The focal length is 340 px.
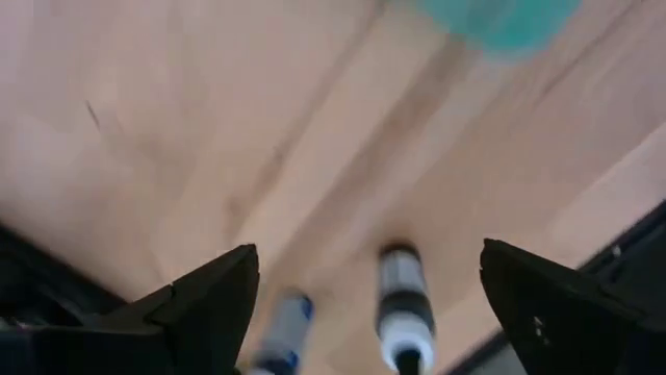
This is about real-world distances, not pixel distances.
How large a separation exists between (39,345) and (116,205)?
30.4 centimetres

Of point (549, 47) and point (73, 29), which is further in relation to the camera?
point (73, 29)

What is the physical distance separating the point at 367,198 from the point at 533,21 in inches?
6.25

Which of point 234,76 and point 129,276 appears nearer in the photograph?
point 234,76

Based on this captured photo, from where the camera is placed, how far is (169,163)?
0.898 ft

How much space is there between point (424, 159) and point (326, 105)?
8.1 cm

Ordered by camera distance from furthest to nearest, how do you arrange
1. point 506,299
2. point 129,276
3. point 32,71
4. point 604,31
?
point 129,276 > point 32,71 > point 604,31 > point 506,299

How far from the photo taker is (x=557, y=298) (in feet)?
0.239

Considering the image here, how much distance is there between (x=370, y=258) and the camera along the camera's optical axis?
0.283 meters

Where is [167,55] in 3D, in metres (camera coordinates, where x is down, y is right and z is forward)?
(-0.098, -0.123, 0.244)

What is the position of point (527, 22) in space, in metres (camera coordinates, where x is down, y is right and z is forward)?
(-0.105, 0.119, 0.208)

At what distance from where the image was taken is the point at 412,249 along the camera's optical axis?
0.275 meters

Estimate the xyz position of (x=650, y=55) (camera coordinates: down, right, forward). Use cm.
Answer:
(-8.4, 19.5, 20.7)

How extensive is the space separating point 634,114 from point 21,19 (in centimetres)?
43.6

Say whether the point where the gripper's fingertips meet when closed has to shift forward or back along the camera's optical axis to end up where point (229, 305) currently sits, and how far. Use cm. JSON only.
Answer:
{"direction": "back", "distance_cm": 2.7}

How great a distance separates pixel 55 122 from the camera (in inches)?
10.73

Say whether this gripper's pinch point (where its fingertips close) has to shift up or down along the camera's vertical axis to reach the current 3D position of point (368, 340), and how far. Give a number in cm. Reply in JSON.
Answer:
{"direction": "down", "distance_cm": 12.0}

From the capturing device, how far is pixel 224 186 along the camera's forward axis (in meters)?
0.275

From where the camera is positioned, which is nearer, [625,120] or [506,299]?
[506,299]

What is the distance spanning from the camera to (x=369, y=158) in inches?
9.91

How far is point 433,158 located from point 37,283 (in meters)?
0.345

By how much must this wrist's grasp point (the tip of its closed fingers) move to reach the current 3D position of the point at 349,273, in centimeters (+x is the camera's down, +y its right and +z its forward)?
(5.2, 0.1, 18.1)

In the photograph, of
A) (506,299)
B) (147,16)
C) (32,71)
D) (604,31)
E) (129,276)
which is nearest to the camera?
(506,299)

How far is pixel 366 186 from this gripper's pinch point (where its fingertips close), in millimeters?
153

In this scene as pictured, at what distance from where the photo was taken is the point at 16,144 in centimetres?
28.4

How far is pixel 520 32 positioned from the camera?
211 millimetres

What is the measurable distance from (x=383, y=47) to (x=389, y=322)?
0.582 feet
